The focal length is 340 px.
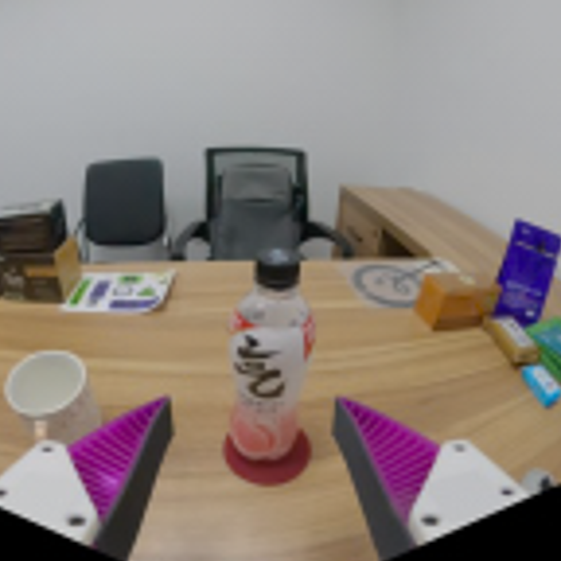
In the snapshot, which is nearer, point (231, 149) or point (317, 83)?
point (231, 149)

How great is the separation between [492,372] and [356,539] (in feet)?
1.124

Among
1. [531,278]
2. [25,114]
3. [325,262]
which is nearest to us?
[531,278]

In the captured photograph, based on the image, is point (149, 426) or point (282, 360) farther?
point (282, 360)

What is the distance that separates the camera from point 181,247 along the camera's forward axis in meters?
1.111

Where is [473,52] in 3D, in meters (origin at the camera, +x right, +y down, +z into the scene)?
(0.833, -0.936, 0.990)

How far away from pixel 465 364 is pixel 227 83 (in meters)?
1.576

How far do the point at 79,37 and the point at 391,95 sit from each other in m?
1.707

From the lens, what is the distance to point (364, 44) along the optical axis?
146.8 cm

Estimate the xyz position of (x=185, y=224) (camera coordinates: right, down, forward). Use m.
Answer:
(-0.505, -0.301, 1.749)

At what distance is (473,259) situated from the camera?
2.721ft

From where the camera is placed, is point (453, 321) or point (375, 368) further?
point (453, 321)

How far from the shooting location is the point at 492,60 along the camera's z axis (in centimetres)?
90.3

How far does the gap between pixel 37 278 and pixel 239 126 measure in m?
1.358

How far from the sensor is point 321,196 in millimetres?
1838

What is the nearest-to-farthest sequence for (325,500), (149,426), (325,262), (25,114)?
(149,426) < (325,500) < (325,262) < (25,114)

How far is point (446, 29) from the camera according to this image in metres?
1.089

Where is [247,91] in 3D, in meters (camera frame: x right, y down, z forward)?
(-0.149, -0.934, 1.497)

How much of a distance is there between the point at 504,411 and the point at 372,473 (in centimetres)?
40.7

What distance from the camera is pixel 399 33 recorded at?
4.753 feet

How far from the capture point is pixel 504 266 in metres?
0.550

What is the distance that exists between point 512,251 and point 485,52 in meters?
1.019

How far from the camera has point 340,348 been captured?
48.0 centimetres
